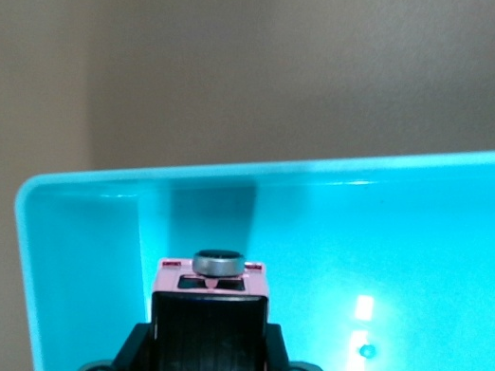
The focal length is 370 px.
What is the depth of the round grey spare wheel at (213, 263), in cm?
15.7
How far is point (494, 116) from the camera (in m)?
0.211
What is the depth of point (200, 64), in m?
0.234
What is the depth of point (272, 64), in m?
0.228
